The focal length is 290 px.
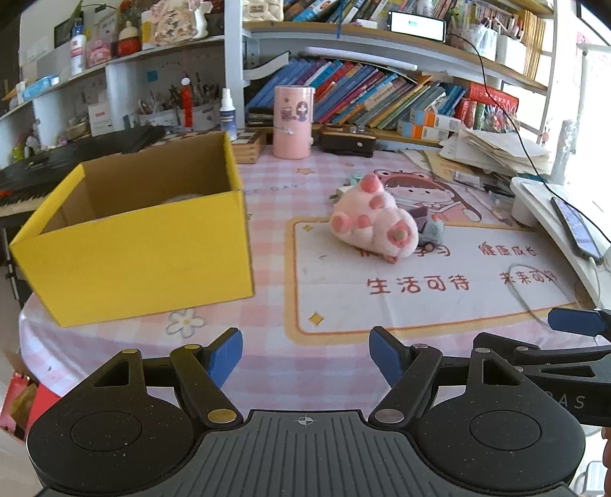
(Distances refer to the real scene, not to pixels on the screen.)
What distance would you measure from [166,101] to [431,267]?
884 millimetres

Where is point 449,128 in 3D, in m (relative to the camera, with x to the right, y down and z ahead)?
(0.399, -0.379, 0.668)

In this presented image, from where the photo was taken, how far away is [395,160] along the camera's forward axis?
0.63m

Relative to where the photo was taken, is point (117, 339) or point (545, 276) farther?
point (545, 276)

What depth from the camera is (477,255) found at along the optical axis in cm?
35.5

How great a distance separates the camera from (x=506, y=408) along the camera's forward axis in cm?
5.3

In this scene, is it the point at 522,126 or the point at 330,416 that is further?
the point at 522,126

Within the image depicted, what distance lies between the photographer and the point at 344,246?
13.91 inches

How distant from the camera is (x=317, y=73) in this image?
24.76 inches

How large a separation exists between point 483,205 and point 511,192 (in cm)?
15.6

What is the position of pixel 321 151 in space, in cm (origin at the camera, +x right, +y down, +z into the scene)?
(3.4, -26.5, 64.2)

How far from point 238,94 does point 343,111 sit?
28.9cm

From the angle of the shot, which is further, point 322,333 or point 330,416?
point 322,333

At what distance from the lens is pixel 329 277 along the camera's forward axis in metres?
0.31

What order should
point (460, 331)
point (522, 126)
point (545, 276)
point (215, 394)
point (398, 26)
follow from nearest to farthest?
1. point (215, 394)
2. point (460, 331)
3. point (545, 276)
4. point (398, 26)
5. point (522, 126)

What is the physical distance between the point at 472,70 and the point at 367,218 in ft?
2.75

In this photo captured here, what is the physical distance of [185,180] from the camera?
37.5 cm

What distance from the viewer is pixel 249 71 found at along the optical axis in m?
0.58

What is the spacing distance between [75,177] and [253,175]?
323 mm

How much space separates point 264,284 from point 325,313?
0.07 meters

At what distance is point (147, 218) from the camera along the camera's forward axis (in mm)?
192

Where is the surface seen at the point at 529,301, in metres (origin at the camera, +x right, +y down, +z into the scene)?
(0.289, 0.050, 0.287)

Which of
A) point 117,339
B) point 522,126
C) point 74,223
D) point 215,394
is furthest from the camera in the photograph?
point 522,126
